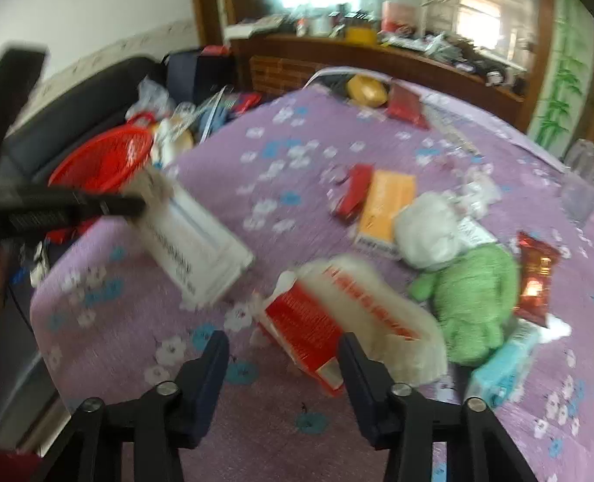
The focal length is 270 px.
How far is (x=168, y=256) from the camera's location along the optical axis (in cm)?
18.0

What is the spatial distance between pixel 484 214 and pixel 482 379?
18.9 centimetres

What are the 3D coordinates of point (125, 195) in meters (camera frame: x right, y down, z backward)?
(-0.124, -0.036, -0.163)

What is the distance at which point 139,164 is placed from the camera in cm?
29.9

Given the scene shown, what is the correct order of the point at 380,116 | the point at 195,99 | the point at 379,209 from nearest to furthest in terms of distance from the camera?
the point at 379,209, the point at 380,116, the point at 195,99

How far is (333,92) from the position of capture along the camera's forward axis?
1.539 feet

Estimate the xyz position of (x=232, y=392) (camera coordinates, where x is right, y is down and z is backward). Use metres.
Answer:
(-0.043, 0.103, -0.157)

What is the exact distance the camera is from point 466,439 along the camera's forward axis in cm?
5.0

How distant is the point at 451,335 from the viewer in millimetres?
157

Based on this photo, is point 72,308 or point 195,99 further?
point 195,99

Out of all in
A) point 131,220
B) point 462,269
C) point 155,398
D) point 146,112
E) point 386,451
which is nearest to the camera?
point 155,398

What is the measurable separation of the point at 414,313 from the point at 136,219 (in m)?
0.212

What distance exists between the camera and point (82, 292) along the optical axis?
20.1 cm

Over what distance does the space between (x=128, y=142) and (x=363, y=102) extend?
1.412 feet

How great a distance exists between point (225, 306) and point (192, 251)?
5.4 cm

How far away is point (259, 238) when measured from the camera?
0.245 m

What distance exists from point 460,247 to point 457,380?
101 mm

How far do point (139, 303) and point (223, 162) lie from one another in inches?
8.19

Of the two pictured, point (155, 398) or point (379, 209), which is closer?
point (155, 398)

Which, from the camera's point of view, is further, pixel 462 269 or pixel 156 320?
pixel 156 320

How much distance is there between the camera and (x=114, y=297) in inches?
7.95

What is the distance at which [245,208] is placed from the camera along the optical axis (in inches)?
10.65

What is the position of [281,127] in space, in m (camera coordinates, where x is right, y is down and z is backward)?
(-0.023, -0.177, -0.389)
